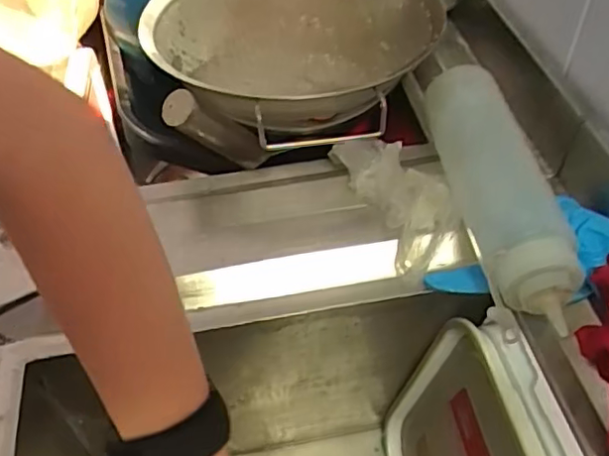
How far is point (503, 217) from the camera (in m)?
0.45
